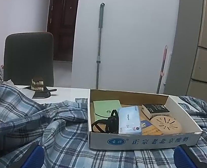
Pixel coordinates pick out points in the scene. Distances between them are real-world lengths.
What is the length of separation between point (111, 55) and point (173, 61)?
1.956 feet

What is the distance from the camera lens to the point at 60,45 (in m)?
3.948

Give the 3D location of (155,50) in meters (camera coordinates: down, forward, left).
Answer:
(-0.328, 1.437, -0.499)

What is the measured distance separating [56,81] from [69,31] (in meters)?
1.669

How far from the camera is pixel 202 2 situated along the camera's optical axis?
33.71 inches

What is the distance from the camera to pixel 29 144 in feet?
0.701

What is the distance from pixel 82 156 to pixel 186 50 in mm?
1208

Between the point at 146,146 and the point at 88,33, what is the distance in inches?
50.84

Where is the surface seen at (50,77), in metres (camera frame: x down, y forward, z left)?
(-0.053, 1.190, 0.415)

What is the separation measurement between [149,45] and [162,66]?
1.107 feet

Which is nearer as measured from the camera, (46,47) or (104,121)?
(104,121)

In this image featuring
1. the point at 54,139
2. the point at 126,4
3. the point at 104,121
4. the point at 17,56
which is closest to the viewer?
the point at 54,139

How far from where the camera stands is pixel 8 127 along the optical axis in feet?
0.564

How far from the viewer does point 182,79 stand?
1.167 m

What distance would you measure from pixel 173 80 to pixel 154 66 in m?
0.237

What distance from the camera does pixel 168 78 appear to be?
57.72 inches

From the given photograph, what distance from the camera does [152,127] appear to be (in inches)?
12.04

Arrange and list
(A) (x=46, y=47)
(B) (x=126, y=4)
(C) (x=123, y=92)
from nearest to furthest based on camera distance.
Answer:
(C) (x=123, y=92) → (A) (x=46, y=47) → (B) (x=126, y=4)

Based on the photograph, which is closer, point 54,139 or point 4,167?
point 4,167

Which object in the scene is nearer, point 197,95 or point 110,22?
point 197,95

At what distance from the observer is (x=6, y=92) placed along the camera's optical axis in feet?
0.912

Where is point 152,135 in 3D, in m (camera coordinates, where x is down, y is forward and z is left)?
(0.091, 0.257, -0.087)

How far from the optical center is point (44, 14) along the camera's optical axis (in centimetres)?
345.7
